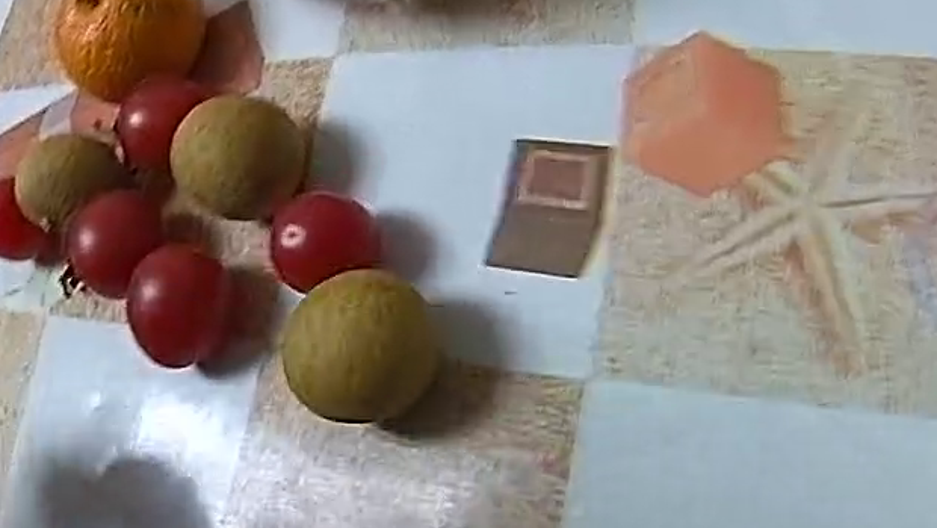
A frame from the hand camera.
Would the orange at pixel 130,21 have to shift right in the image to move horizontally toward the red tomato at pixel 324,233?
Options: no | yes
yes
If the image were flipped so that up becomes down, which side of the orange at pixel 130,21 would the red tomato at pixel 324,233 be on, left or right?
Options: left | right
right
